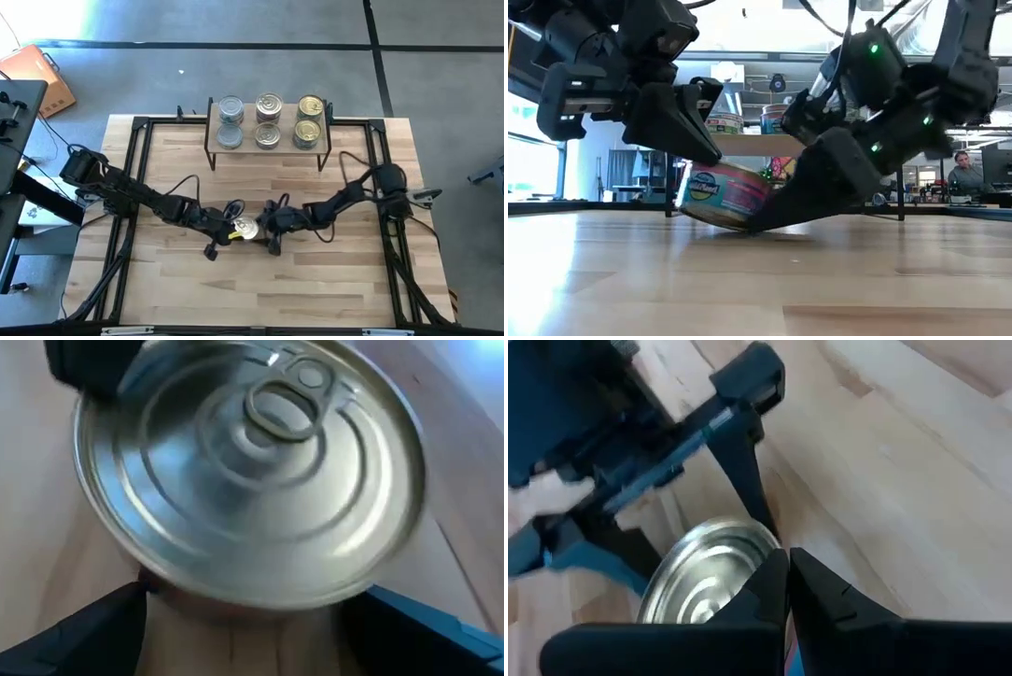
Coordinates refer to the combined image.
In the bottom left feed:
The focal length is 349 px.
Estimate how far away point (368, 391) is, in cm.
9.4
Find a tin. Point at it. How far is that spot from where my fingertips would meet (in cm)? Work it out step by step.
Where the fingertips would meet: at (251, 594), depth ≈ 10.9 cm
Tin: at (254, 468), depth ≈ 8.2 cm
Forward = object depth − fingertip depth = 8.2 − 10.9 = -2.7 cm
Right of the fingertips ≈ -0.2 cm
Down from the fingertips ≈ -3.4 cm
Total distance = √(forward² + right² + down²) = √((-2.7)² + (-0.2)² + (-3.4)²) = 4.3 cm
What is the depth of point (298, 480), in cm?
8.2
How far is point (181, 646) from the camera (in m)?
0.105
